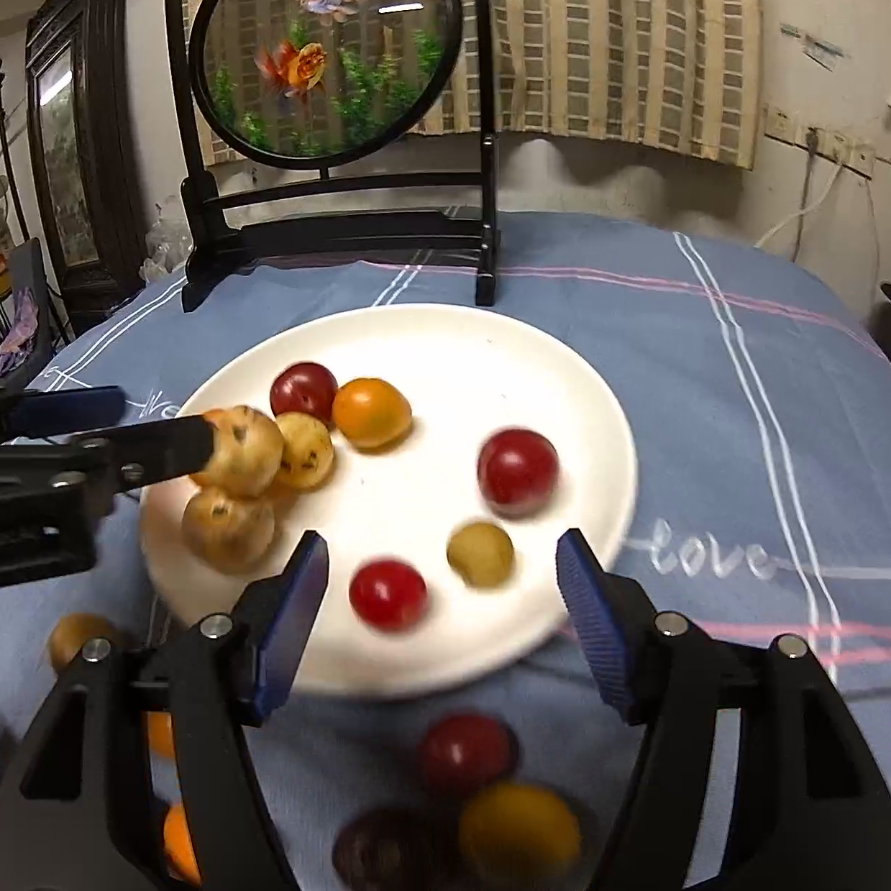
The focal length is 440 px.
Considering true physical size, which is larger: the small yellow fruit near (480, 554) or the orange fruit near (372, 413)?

the orange fruit

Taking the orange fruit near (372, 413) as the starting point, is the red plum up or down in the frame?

down

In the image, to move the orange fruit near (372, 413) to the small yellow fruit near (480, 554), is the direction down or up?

down

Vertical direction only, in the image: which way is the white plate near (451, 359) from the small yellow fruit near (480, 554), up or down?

up

